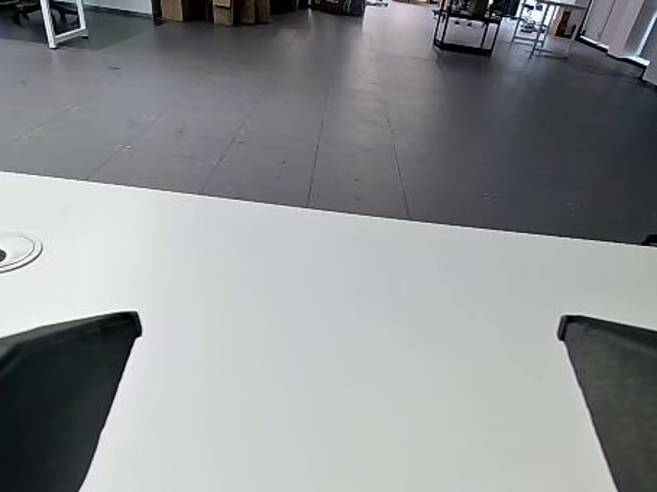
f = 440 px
1. Identify whichever of the point at (620, 381) and the point at (369, 306) lies farther from the camera.
a. the point at (369, 306)
b. the point at (620, 381)
a.
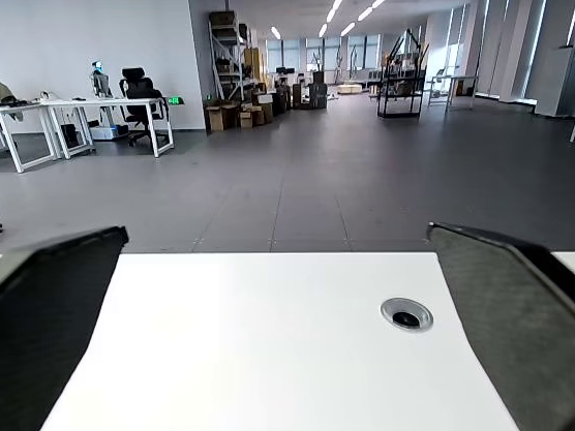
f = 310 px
2. Identify whichever of the point at (149, 364) and the point at (89, 247) lies farther from the camera.
a. the point at (149, 364)
b. the point at (89, 247)
a.
